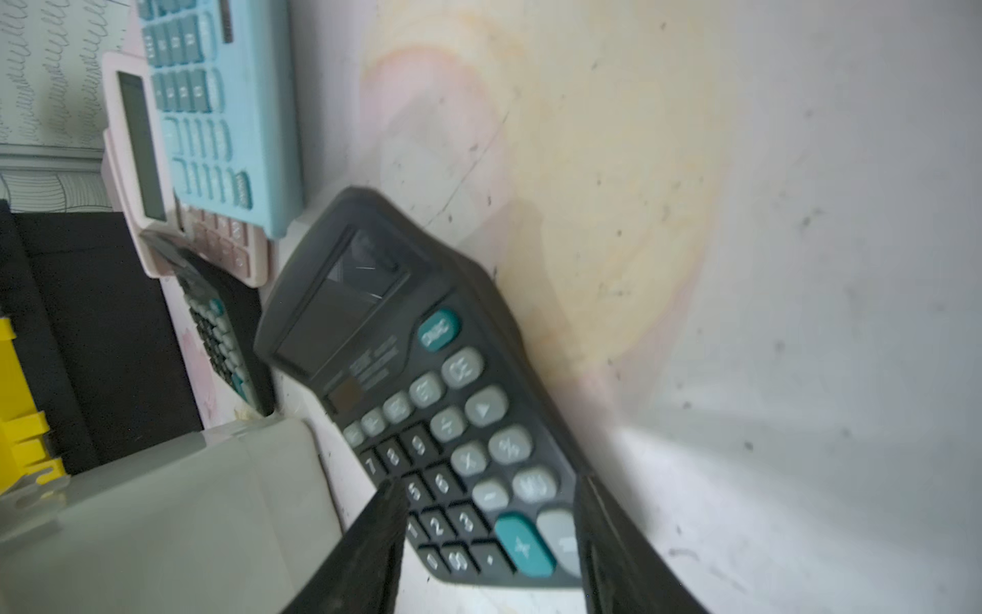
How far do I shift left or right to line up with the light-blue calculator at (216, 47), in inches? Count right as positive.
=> -5.2
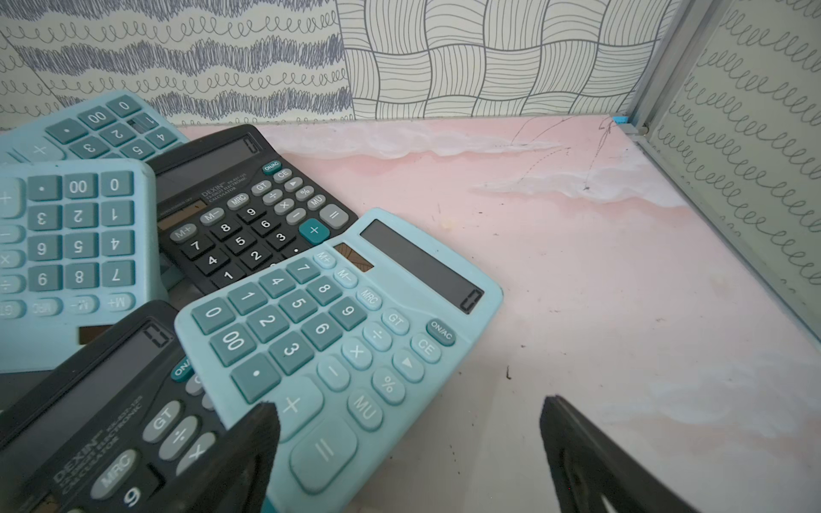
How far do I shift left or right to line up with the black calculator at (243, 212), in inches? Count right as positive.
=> -5.1
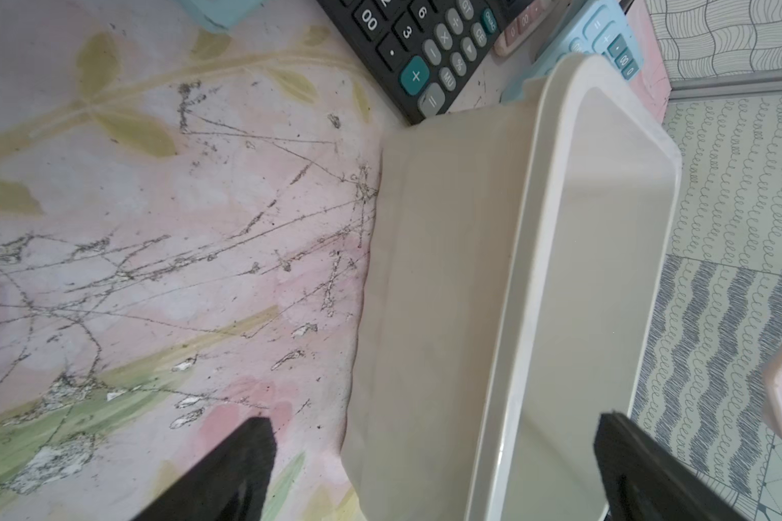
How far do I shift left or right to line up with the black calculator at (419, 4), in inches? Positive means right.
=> -0.4
